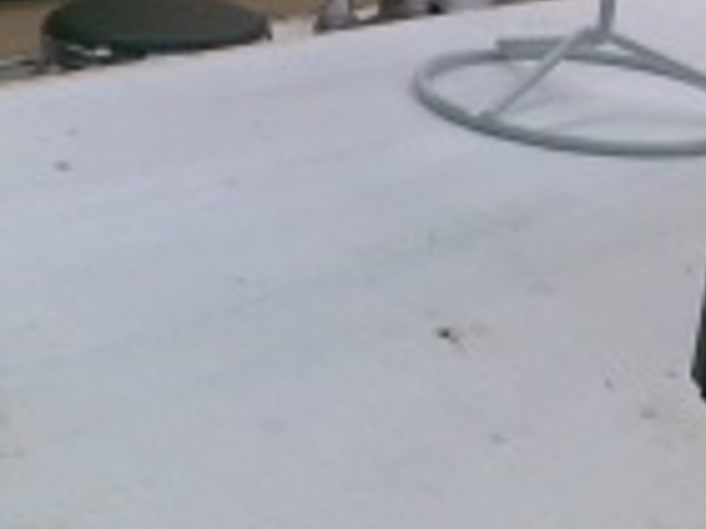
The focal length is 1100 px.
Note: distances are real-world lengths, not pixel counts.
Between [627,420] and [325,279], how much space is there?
0.088 meters

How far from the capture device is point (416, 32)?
563mm

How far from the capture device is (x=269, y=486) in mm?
222

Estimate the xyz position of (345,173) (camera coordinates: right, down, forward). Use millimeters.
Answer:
(-4, -32, 381)

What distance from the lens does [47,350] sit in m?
0.259

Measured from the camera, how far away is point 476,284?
31.1 cm

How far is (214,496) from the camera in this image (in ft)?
0.714

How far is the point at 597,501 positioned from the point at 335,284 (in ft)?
0.327

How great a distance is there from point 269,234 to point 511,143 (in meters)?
0.126

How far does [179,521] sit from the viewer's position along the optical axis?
0.687ft

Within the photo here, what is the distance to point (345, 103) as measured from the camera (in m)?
0.452

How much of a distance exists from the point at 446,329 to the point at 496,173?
11.8 centimetres

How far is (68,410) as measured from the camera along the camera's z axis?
0.779 ft

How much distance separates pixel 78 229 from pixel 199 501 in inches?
5.15

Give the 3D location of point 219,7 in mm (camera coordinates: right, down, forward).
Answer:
(-194, -373, 1556)

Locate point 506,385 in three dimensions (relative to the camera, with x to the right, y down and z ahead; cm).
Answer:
(3.4, 2.7, 26.4)

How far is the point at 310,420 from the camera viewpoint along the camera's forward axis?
0.243m

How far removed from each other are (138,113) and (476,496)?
0.806 ft
